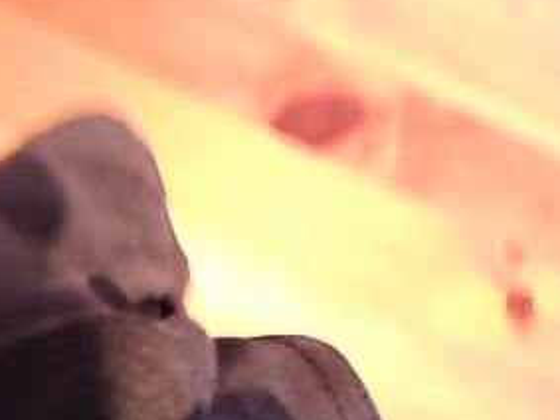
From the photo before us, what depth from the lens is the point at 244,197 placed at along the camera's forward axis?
0.364 metres

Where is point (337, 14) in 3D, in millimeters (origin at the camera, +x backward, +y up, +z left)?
(-395, 82, -23)

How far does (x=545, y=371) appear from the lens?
1.246 feet

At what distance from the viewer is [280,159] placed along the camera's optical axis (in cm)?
37.2

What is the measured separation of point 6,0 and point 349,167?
0.154m

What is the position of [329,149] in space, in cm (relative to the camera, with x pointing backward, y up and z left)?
(-37.9, 2.5, -2.0)

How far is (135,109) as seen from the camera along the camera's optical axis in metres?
0.361

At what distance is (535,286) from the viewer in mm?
388

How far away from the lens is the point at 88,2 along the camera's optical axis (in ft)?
1.204

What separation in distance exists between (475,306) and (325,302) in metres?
0.063

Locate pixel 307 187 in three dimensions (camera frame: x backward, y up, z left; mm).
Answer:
(-372, 9, -11)

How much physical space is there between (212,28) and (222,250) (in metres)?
0.094

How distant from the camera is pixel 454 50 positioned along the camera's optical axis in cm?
40.6

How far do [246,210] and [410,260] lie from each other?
7.0 centimetres

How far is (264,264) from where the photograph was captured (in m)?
0.360

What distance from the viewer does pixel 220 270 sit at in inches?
13.94

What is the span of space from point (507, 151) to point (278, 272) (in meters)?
0.114

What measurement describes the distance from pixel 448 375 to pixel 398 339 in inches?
0.95
